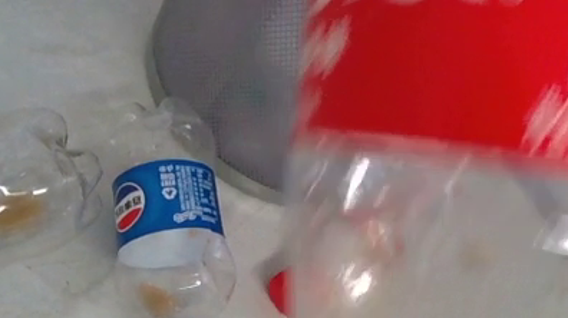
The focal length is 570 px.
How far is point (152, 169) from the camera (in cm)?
29.9
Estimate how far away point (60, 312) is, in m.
0.291
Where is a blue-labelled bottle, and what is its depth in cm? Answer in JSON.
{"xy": [167, 228], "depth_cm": 28.7}
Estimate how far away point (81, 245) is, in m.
0.314
